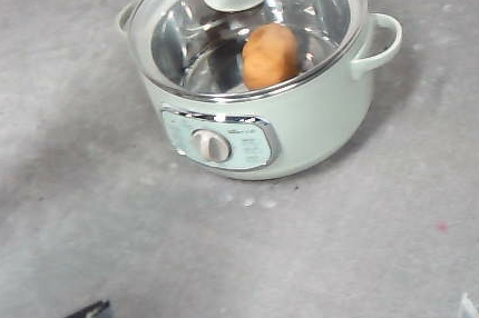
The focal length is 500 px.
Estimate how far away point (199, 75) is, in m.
0.604
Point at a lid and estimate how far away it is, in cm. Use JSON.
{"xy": [299, 9], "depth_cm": 56.9}
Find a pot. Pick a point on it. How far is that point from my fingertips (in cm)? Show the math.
Where the fingertips would meet: at (296, 313), depth ≈ 13.4 cm
Pot: at (264, 118), depth ≈ 45.9 cm
Forward = object depth - fingertip depth = 45.9 - 13.4 = 32.5 cm
Right of the fingertips ≈ -2.9 cm
Down from the fingertips ≈ -11.7 cm
Straight-line distance = sqrt(forward^2 + right^2 + down^2) = sqrt(32.5^2 + (-2.9)^2 + (-11.7)^2) = 34.7 cm
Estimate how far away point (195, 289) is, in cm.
49.9
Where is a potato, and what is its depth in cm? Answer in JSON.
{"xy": [269, 56], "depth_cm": 51.9}
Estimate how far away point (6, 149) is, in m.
0.638
